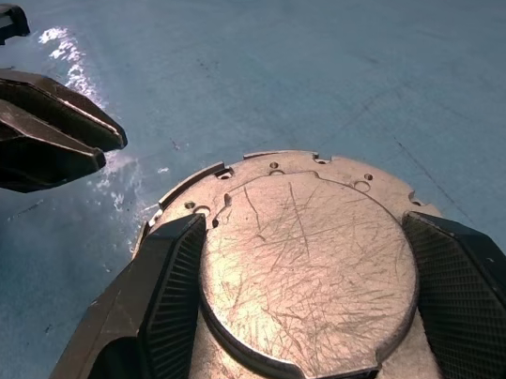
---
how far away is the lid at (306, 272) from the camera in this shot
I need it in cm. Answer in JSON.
{"estimate_cm": 9.2}

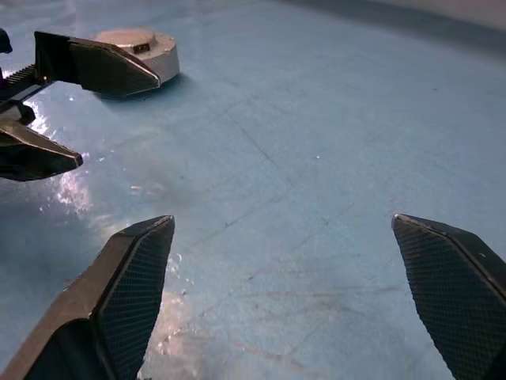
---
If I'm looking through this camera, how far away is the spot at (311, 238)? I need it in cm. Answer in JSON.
{"estimate_cm": 18.4}

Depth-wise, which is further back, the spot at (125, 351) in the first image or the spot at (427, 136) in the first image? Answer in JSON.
{"estimate": "spot at (427, 136) in the first image"}

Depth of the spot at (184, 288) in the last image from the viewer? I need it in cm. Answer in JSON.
{"estimate_cm": 16.2}

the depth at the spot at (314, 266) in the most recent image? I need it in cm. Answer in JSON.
{"estimate_cm": 16.9}

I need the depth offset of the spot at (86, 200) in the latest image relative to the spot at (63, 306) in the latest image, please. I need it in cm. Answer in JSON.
{"estimate_cm": 15.0}

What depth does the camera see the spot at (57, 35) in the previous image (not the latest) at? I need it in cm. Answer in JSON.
{"estimate_cm": 33.4}

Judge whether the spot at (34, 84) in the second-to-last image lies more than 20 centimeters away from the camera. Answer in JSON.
{"estimate": false}

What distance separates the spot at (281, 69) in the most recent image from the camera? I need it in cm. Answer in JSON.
{"estimate_cm": 37.5}

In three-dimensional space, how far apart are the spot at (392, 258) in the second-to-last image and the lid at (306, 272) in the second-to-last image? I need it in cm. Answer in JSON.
{"estimate_cm": 2.2}

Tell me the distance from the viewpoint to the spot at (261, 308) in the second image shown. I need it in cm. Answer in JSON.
{"estimate_cm": 15.2}

